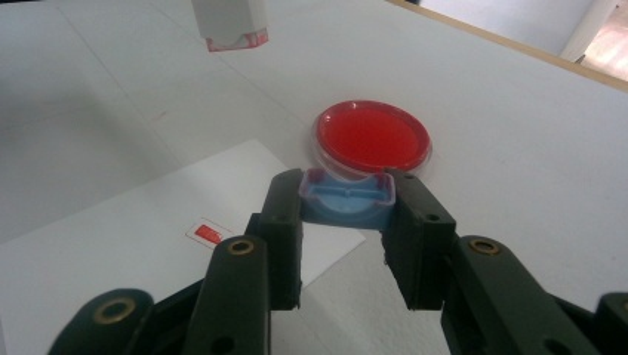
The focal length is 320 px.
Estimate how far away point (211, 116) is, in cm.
23.8
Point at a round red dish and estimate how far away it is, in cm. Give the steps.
Location: (372, 136)
Endpoints: (316, 136), (428, 136)
Size in the image = 428 - 316 = 112 px
Real size: about 7.4 cm
Distance from the camera = focal length * real size / size in the image = 320 * 7.4 / 112 = 21.1 cm
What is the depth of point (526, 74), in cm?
32.6
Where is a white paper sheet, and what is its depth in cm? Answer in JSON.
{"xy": [119, 246], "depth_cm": 15.6}
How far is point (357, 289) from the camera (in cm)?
15.0
